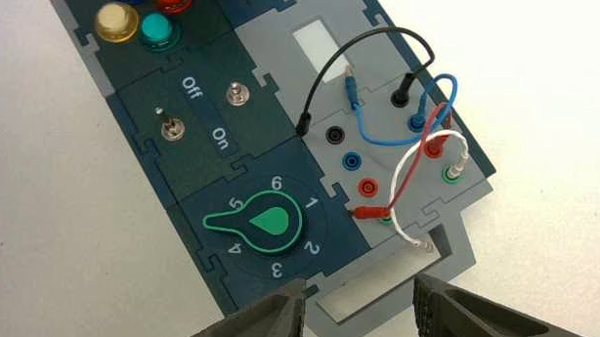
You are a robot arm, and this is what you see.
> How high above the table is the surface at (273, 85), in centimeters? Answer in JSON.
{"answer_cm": 8.8}
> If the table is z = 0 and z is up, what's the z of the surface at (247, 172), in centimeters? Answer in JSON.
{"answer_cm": 8.7}
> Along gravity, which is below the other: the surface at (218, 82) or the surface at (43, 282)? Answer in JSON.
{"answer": "surface at (43, 282)"}
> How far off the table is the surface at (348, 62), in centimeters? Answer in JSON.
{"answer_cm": 8.7}
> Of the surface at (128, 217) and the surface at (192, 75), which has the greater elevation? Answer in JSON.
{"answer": "surface at (192, 75)"}
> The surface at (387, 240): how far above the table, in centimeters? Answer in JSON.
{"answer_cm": 8.7}
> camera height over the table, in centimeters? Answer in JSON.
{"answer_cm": 37.6}
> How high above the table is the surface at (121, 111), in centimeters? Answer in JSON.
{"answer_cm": 8.7}
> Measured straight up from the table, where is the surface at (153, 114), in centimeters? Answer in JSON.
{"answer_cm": 8.8}
